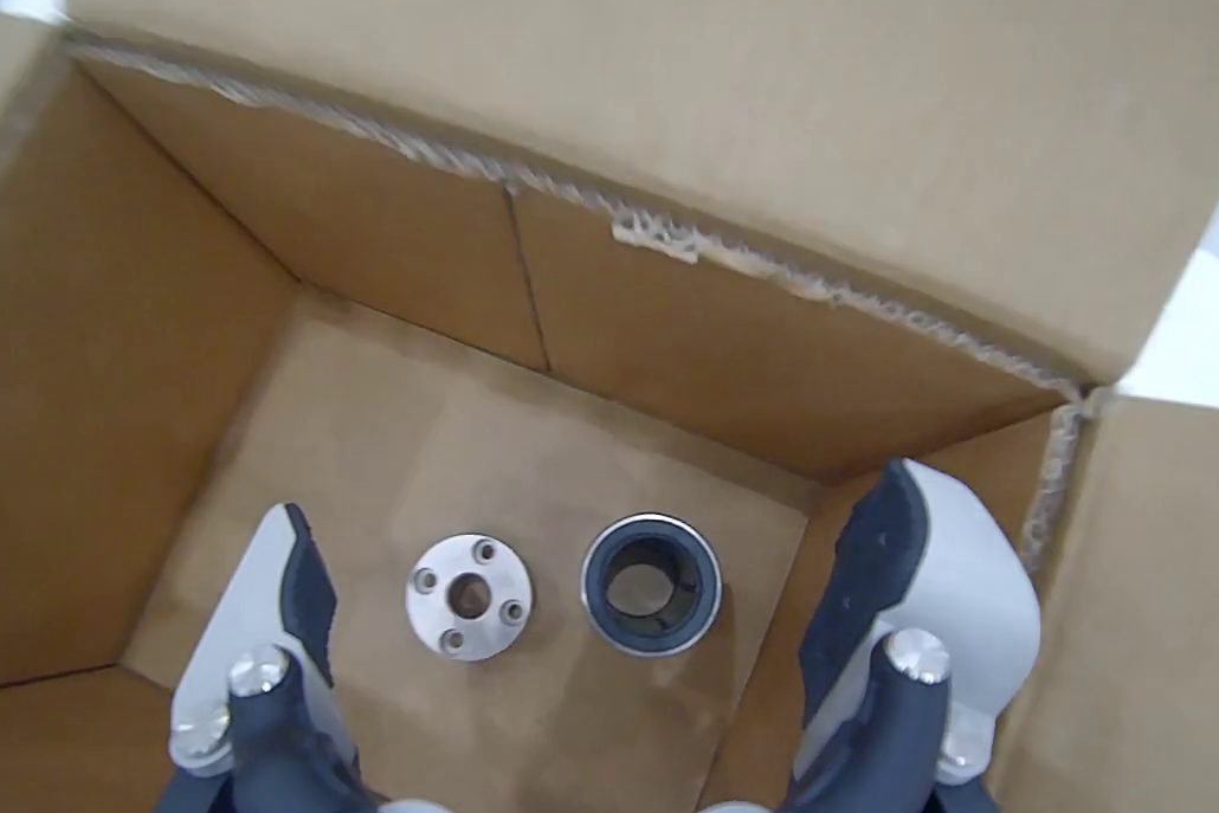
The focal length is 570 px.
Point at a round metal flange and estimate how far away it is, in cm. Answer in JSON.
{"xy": [470, 587], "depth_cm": 26.2}
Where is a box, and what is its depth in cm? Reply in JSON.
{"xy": [528, 213], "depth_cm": 15.2}
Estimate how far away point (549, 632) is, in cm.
26.8
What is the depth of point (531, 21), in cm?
12.4
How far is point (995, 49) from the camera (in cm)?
10.6
